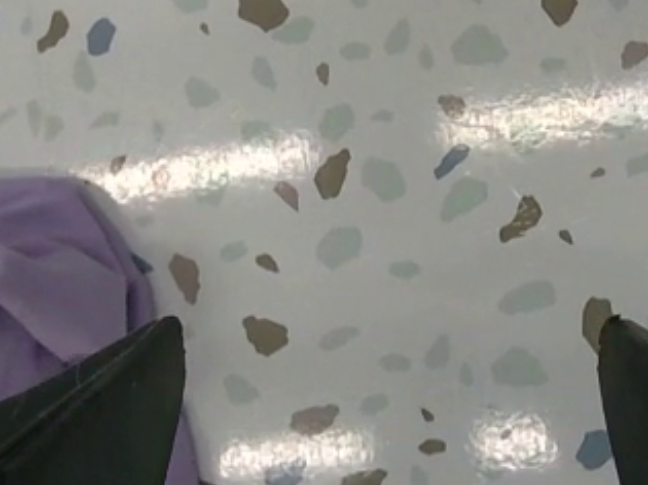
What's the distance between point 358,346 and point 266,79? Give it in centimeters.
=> Close to 11.0 centimeters.
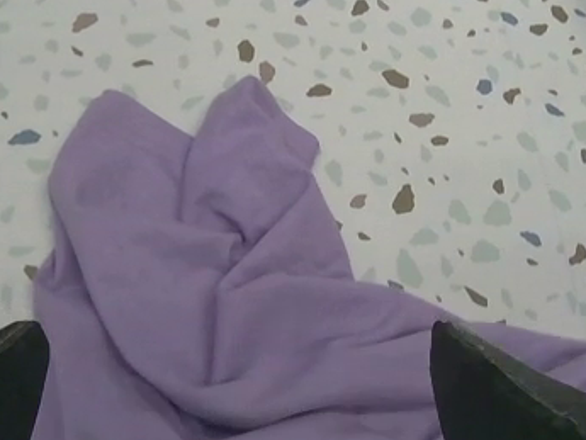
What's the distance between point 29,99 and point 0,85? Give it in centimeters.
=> Close to 2.1 centimeters.
